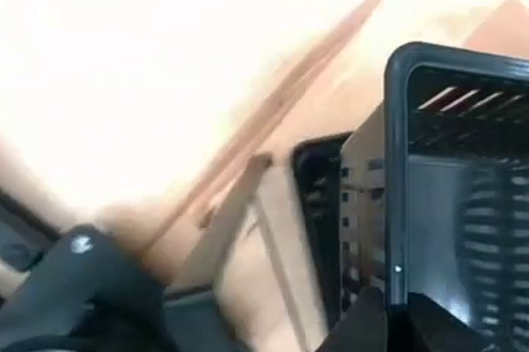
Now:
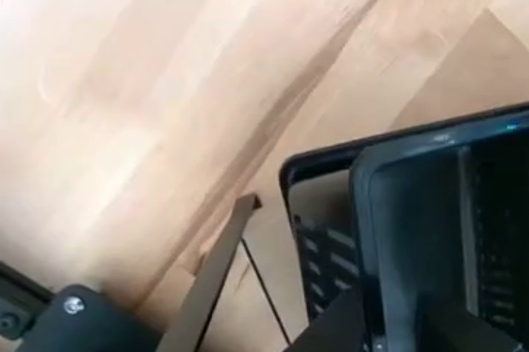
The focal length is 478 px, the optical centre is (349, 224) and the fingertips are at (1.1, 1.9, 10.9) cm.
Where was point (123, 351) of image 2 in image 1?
[126, 293]
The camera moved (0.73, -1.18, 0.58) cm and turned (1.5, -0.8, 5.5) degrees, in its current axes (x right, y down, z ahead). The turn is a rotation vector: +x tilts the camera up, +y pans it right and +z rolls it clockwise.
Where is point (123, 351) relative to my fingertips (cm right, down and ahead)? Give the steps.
Match in image 1: (126, 293)
Lens distortion: small
With the camera's turn undone = (126, 293) rotated by (-1.5, 0.8, -5.5) degrees = (141, 326)
Parallax in y = 326 - 351 = -25 px
Pixels from centre = 326 - 224 = 102 px
Depth = (focal length * move down - pixels from centre * move ahead) / parallax = (478 * (-1.18) - 102 * 0.58) / (-25) = (-564.04 - 59.16) / (-25) = -623.2 / (-25) = 24.9 cm
Right of the camera = (x - centre x) * depth / focal length = (123 - 349) * 24.9 / 478 = -11.8 cm
Down from the camera = (y - centre y) * depth / focal length = (351 - 224) * 24.9 / 478 = 6.6 cm
From the fingertips = (right, down, depth) - fingertips = (-11.8, 6.6, 24.9) - (1.1, 1.9, 10.9) = (-12.9, 4.7, 14.0) cm
Would the fingertips close on that exact spot? no
